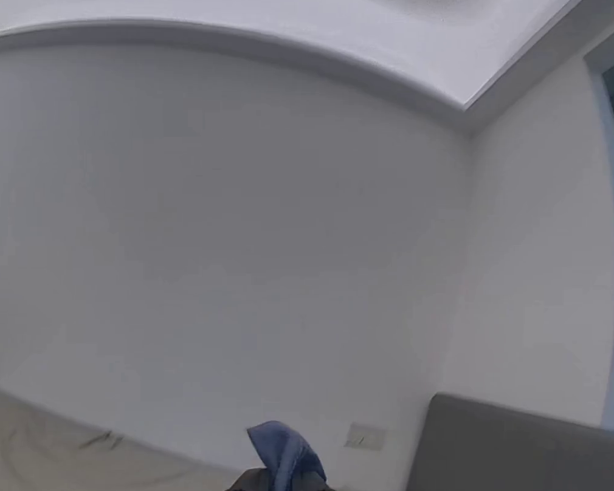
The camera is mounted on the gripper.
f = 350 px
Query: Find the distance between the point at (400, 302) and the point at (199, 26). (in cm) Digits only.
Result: 164.7
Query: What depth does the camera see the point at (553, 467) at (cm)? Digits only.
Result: 60.3
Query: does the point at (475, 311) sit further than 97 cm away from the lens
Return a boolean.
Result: True
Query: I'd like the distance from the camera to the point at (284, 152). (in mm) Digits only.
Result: 1543
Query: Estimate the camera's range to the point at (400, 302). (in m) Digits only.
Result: 1.453
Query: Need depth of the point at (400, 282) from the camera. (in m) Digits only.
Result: 1.477
